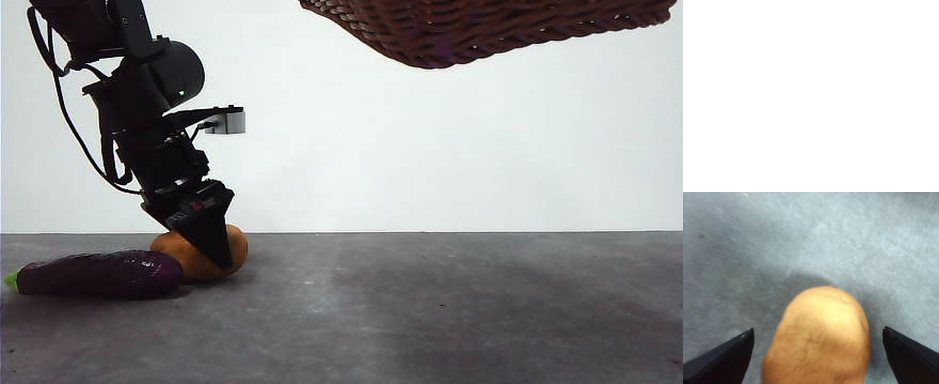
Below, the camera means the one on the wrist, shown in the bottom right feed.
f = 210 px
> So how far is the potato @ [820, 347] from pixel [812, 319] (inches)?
0.6 in
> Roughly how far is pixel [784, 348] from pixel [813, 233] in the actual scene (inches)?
4.2 in
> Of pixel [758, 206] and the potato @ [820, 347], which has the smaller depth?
The potato @ [820, 347]
